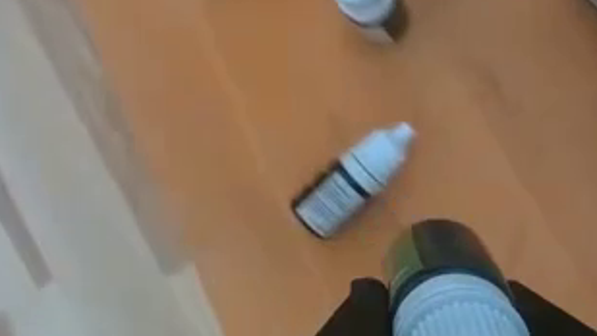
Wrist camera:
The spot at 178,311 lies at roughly 0.247 m from the camera.
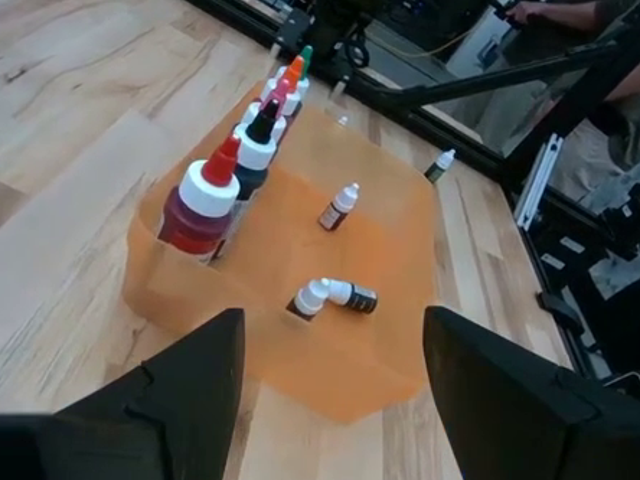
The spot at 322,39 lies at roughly 0.675 m from the camera.
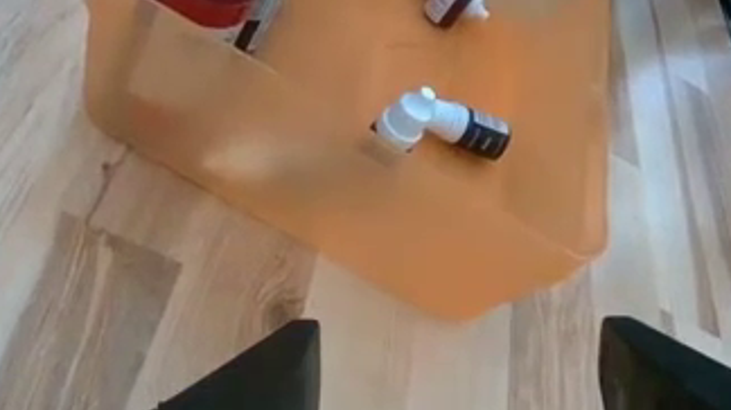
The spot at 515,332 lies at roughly 0.300 m from the camera.
